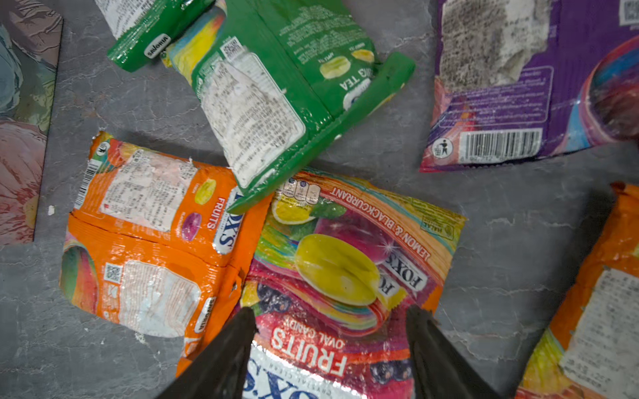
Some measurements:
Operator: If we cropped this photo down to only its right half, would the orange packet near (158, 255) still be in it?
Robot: no
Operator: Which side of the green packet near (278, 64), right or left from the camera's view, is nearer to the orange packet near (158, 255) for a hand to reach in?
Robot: left
